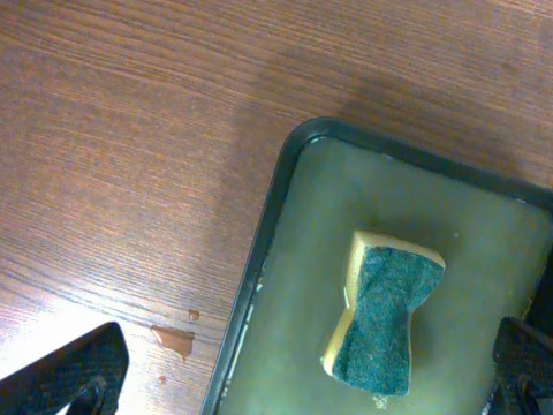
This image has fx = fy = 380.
Query: Need depth of pixel (478, 157) from the camera. In inches, please.
Result: 9.0 inches
Query: Need depth of pixel (130, 323) from the camera. In inches, please.
Result: 10.7 inches
Query: Need depth of pixel (60, 284) from the camera. In inches, please.
Result: 10.8 inches
Query: Need depth of pixel (6, 268) from the camera. In inches, please.
Result: 11.0 inches
Query: Need depth of pixel (38, 113) from the camera. In inches, please.
Result: 10.4 inches
Query: Need depth of pixel (272, 187) from the camera. In inches, please.
Result: 8.5 inches
Query: how about pixel (373, 148), is it farther than 6.5 inches from the camera
(yes/no)
Result: Yes
Query: Based on this photo, what's the distance between pixel (6, 268) and pixel (478, 157)? In inches, please.
Result: 13.0 inches
